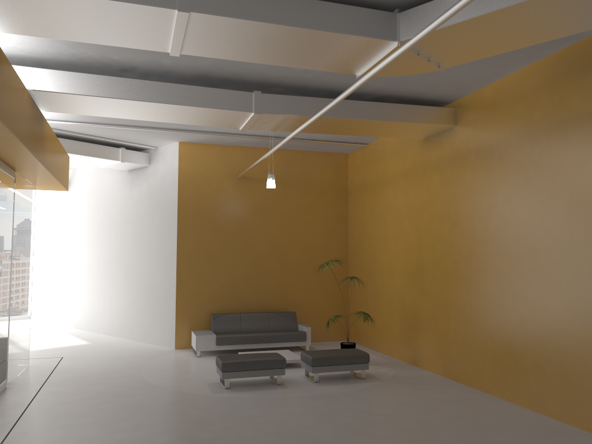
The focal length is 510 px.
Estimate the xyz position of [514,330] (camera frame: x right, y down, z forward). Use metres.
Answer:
(2.95, 1.46, 6.92)

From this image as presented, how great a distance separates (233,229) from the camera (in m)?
11.5

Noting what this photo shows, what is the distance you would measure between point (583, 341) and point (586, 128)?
96.3 inches

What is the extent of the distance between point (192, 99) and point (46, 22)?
2.48 metres

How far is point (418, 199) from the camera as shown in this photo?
30.7 ft

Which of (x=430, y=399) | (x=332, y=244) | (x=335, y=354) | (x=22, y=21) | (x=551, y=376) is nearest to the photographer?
(x=22, y=21)

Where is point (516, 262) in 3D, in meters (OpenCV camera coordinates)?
(2.98, 0.55, 6.92)

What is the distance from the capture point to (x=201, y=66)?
269 inches

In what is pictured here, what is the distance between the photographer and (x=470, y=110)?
7955 millimetres

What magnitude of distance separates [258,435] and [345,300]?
6759mm

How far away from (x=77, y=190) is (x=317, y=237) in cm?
721

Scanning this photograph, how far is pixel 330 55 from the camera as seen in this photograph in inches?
216

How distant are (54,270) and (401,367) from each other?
11.0 m

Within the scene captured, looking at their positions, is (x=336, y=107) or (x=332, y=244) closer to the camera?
(x=336, y=107)

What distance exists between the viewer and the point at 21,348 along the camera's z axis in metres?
8.65

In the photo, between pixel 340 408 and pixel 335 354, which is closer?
pixel 340 408

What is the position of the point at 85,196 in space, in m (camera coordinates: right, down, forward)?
(-5.80, -0.69, 14.15)

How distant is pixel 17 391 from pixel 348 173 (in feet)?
26.8

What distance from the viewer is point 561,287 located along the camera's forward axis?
6.18 metres

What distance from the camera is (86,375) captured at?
8.51 meters

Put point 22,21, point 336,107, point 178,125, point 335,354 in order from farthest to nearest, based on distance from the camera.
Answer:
point 178,125 → point 335,354 → point 336,107 → point 22,21

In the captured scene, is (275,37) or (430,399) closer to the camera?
(275,37)

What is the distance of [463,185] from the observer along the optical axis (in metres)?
8.07
